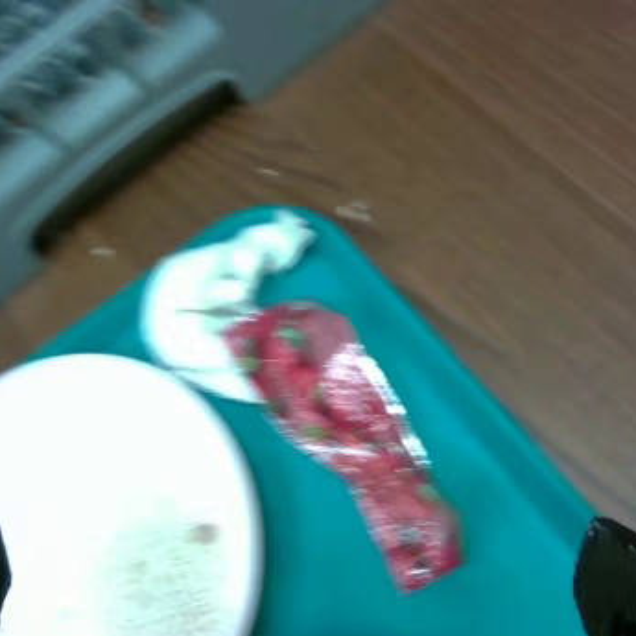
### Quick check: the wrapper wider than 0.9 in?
yes

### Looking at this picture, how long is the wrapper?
about 5 in

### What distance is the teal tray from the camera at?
about 10 in

